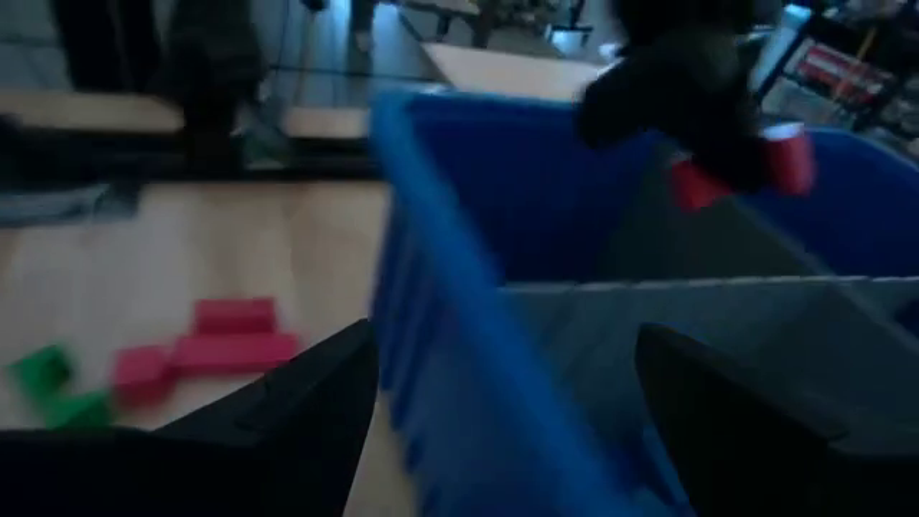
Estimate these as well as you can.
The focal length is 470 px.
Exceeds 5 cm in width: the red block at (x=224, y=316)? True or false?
False.

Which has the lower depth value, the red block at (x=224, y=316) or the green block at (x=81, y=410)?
green block

